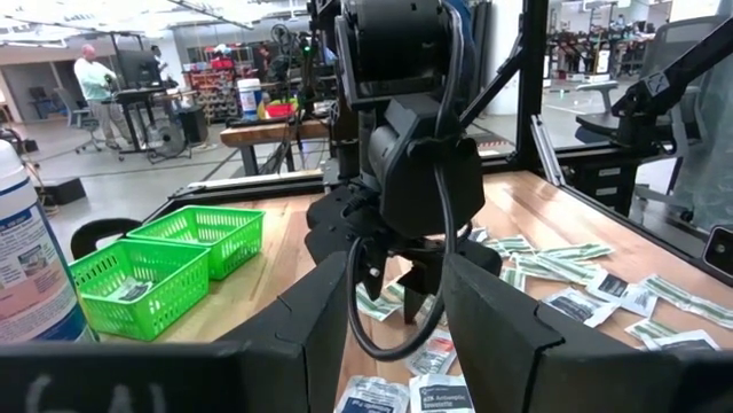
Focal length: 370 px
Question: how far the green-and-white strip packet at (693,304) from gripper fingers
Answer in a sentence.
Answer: From the fingertips, the distance to the green-and-white strip packet at (693,304) comes to 39.0 cm.

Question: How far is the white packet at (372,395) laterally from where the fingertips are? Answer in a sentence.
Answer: The left/right gap between the gripper fingers and the white packet at (372,395) measures 0.7 cm left.

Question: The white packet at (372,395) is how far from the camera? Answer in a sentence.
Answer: The white packet at (372,395) appears at a camera distance of 29.2 cm.

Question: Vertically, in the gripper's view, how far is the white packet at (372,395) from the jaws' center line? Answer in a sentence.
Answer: In the end effector frame, the vertical misalignment between the approach axis and the white packet at (372,395) is 18.1 cm down.

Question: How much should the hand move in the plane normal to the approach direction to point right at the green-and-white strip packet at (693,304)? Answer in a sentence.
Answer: The sideways and vertical offset from the gripper's axis to the green-and-white strip packet at (693,304) is 29.9 cm right and 14.8 cm down.

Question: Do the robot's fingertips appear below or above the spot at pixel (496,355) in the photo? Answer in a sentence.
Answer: In the photo, the robot's fingertips are above the spot at pixel (496,355).

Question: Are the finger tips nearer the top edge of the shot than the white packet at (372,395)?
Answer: Yes.

